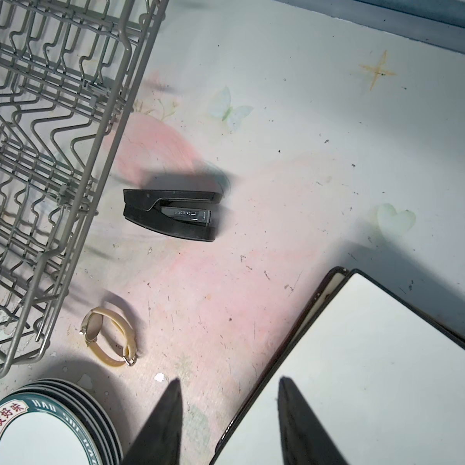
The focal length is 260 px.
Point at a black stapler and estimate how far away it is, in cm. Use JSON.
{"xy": [175, 214], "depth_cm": 27.0}
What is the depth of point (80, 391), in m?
0.297
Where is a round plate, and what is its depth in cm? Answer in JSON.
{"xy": [28, 420], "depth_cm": 30.1}
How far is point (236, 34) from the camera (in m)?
0.280
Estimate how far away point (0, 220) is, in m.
0.338
